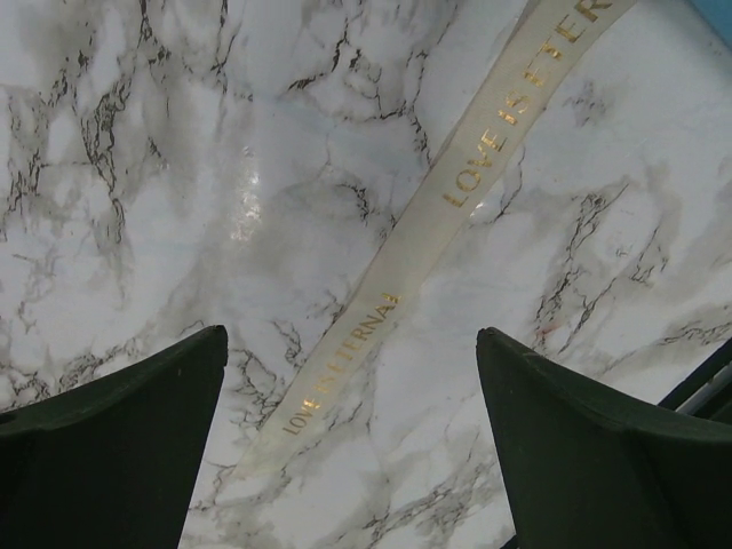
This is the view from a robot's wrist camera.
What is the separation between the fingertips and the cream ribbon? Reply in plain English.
0.130 metres away.
